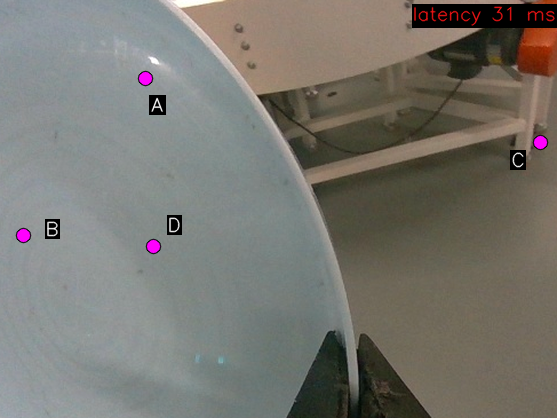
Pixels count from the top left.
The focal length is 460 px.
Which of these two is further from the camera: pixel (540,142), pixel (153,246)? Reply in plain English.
Pixel (540,142) is farther.
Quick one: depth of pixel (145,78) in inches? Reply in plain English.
Somewhere near 4.2 in.
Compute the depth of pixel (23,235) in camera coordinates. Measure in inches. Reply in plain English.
Depth: 5.6 in.
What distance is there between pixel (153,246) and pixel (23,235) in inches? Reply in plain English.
2.0 in or so.
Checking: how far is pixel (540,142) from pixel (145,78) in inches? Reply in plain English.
Straight line: 74.8 in.
